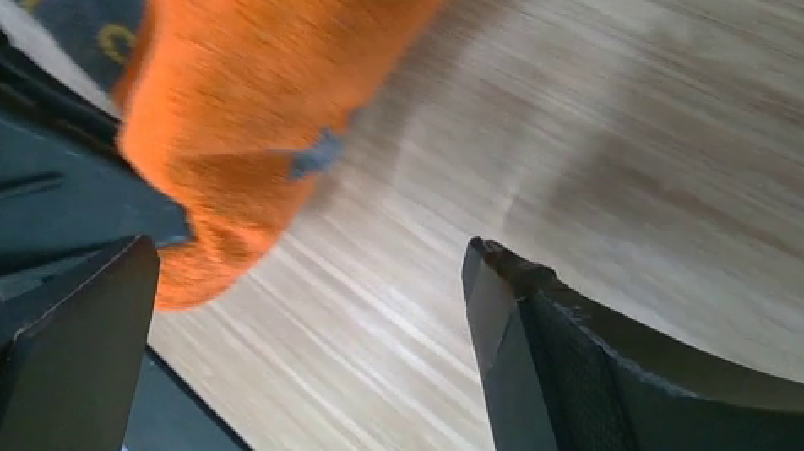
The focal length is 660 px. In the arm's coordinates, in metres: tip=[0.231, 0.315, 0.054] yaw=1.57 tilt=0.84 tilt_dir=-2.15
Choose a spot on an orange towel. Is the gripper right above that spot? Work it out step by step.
Orange towel: at (276, 58)
Going straight down, the gripper lands at: (411, 195)
Gap right in the image ≈ -0.004 m
Gap up in the image ≈ 0.045 m
Image right, in the arm's axes = (cos(yaw), sin(yaw)) = (cos(1.57), sin(1.57)) = (0.001, 1.000)
Image up, in the arm's axes = (-sin(yaw), cos(yaw)) = (-1.000, 0.001)
Move = gap right × image right + gap up × image up = -0.004 × (0.001, 1.000) + 0.045 × (-1.000, 0.001) = (-0.045, -0.004) m
New position = tip + move = (0.231, 0.315) + (-0.045, -0.004) = (0.186, 0.311) m
Length of the move = √((-0.045)² + (-0.004)²) = 0.045 m
Lined up (within 0.02 m)? 0.045 ≥ 0.02, so no
